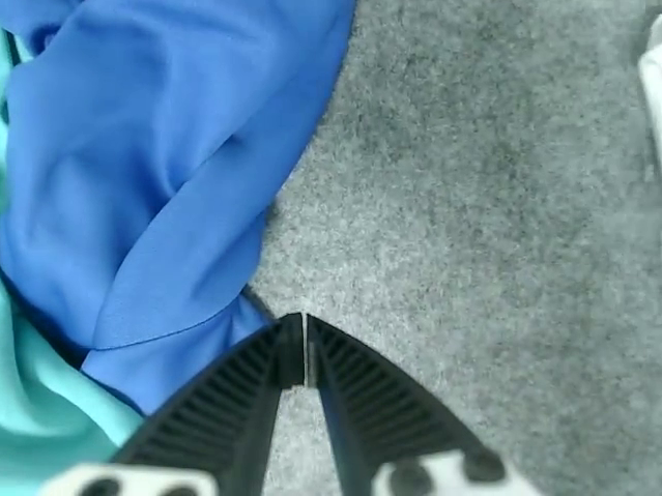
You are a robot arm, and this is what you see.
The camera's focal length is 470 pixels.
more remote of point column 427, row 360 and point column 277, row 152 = point column 427, row 360
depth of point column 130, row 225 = 16.5 centimetres
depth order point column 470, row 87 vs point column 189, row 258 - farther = point column 470, row 87
